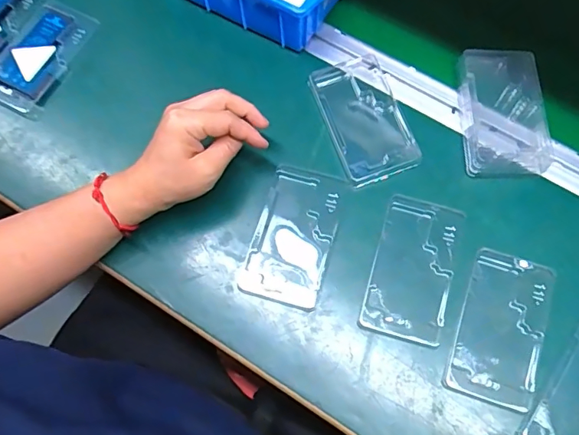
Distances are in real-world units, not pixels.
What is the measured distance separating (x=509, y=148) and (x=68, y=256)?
1.353 ft

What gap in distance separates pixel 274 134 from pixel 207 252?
135mm

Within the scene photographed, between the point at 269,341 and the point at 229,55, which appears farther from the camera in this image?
the point at 229,55

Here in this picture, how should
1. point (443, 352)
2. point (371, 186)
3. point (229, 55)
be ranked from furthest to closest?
point (229, 55)
point (371, 186)
point (443, 352)

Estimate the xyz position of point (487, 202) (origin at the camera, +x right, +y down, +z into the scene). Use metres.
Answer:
(0.184, -0.014, 0.425)

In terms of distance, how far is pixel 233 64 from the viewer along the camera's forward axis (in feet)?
1.689

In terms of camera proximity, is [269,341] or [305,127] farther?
[305,127]

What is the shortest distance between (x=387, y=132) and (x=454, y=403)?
254 mm

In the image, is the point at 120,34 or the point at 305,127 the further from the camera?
the point at 120,34

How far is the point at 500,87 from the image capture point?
0.471m

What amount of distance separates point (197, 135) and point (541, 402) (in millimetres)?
359

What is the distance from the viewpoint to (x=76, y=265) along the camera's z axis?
41.2cm

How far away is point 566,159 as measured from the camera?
0.434 m

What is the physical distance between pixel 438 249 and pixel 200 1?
372 millimetres

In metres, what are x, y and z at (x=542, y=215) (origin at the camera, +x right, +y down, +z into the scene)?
(0.234, -0.002, 0.419)

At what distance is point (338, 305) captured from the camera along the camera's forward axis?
410 mm

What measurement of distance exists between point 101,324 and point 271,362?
290mm

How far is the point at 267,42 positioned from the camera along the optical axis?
0.502 m

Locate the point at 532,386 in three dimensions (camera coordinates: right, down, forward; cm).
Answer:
(20.3, 14.1, 37.4)

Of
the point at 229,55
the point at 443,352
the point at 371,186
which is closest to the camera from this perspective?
the point at 443,352

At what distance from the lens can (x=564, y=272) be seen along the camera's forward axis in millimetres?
401

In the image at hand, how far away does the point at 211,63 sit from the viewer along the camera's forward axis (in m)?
0.521

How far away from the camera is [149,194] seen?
395 mm
